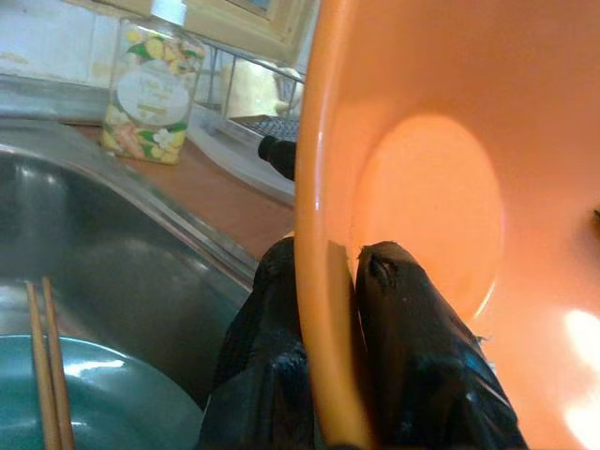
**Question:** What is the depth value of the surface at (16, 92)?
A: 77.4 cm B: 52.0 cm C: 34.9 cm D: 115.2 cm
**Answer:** C

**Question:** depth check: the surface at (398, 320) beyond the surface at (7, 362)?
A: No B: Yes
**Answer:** A

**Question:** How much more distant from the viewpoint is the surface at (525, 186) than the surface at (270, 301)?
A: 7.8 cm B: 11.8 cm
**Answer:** A

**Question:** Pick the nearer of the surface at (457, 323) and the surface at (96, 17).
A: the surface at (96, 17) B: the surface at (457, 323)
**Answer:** B

